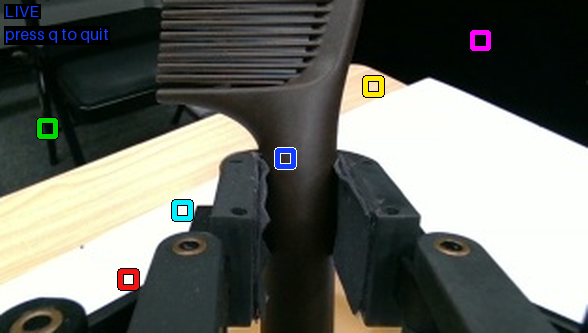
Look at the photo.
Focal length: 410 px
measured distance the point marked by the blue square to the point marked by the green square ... 1135 mm
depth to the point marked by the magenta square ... 1020 mm
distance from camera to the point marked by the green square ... 1028 mm
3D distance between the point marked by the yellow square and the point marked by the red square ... 351 mm
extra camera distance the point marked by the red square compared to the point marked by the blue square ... 127 mm
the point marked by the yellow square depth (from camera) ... 478 mm
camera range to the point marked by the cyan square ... 272 mm
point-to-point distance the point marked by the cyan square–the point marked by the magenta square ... 972 mm
